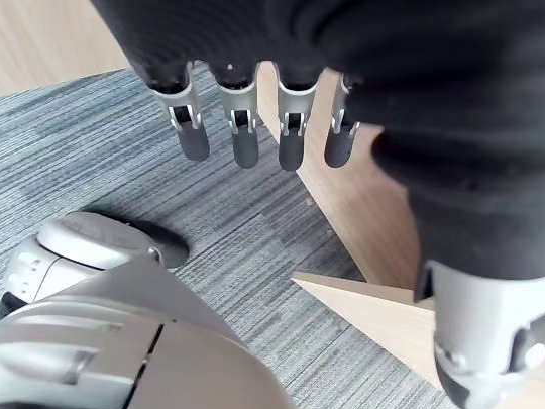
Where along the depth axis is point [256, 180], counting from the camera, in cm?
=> 63.3 cm or so.
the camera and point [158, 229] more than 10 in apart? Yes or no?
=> Yes.
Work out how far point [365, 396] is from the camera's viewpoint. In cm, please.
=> It's 63.5 cm away.
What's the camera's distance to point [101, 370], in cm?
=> The depth is 6.2 cm.
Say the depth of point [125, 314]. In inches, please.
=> 4.4 in or so.
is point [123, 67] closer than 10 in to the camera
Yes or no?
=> No.
